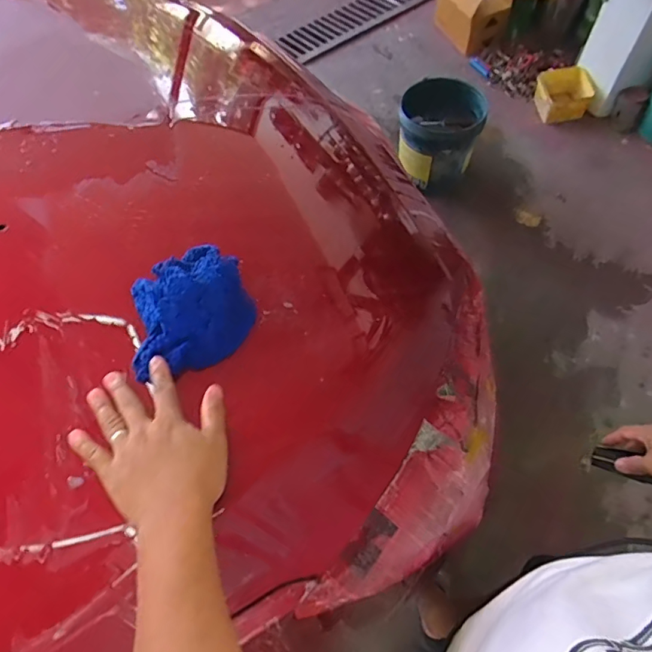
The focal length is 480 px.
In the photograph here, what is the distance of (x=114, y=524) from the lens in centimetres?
44.9

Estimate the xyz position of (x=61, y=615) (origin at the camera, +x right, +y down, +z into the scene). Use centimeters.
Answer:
(-22.6, 24.7, 40.7)

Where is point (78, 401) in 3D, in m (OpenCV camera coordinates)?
(-0.260, 0.079, 0.500)

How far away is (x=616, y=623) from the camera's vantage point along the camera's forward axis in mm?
296

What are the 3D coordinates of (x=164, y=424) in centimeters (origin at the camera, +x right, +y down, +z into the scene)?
(-15.4, 9.4, 45.4)

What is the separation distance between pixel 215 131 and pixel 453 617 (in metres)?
1.43

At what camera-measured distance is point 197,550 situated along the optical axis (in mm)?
376

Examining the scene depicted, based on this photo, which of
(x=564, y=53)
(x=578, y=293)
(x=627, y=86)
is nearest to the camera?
(x=578, y=293)

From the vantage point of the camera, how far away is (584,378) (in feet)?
5.15

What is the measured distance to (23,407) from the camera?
1.605ft

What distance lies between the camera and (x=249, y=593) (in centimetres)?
47.2

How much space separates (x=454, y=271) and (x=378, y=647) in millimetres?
940

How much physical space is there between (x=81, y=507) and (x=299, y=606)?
24.1 cm

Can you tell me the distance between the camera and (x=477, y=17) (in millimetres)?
2412

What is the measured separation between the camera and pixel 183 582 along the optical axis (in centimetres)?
35.4

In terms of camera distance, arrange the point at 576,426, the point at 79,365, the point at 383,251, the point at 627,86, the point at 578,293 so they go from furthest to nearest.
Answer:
the point at 627,86
the point at 578,293
the point at 576,426
the point at 383,251
the point at 79,365

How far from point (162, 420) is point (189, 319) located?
129 mm

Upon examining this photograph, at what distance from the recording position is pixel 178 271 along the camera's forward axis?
1.809 feet

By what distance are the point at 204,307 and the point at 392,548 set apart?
34.6 centimetres

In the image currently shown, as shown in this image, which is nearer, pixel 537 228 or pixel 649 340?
pixel 649 340

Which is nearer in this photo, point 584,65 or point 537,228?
point 537,228

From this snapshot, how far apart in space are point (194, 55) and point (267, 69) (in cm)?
47.6

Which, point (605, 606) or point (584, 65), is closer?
point (605, 606)
